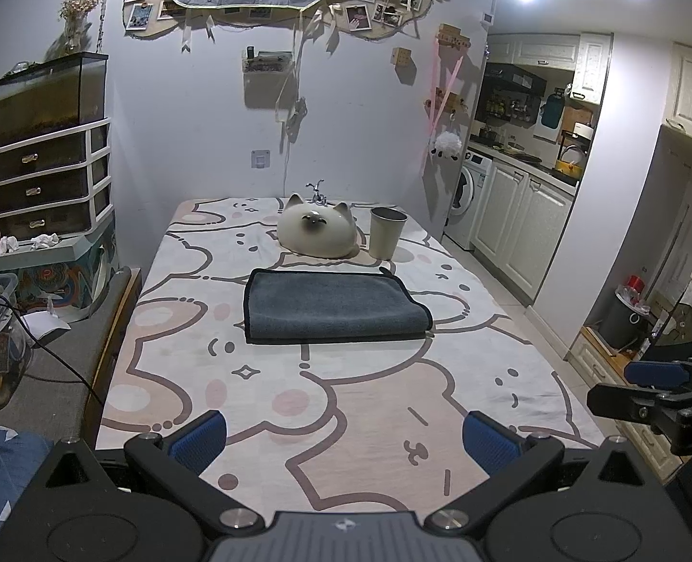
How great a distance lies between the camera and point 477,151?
9.109 feet

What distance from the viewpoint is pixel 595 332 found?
166.1 cm

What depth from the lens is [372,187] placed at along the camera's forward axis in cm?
116.0

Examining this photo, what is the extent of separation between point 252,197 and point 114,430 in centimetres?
86.0

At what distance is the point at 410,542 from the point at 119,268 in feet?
4.160

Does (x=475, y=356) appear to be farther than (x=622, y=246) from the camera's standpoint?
No

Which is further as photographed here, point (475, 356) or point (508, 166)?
point (508, 166)

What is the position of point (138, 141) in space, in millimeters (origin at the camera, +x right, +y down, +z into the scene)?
(-613, -440, 889)

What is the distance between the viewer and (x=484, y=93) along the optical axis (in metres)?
3.003

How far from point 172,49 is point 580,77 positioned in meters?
2.153

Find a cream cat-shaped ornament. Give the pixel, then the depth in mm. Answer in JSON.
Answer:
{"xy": [316, 234], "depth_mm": 748}

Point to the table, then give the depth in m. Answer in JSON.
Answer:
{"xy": [355, 412], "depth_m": 0.423}

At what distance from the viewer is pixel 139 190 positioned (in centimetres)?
96.4

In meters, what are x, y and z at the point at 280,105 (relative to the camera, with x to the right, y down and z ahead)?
(-0.189, -0.523, 0.955)

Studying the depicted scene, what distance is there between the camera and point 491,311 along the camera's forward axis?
691 millimetres

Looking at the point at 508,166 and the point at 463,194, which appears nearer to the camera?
the point at 508,166

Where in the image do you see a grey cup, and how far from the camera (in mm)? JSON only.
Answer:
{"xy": [386, 233], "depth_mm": 774}

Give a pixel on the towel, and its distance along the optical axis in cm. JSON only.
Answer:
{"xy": [333, 311], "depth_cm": 58.7}

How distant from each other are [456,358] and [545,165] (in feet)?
8.109

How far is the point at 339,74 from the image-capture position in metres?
0.942

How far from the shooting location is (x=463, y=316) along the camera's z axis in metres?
0.656
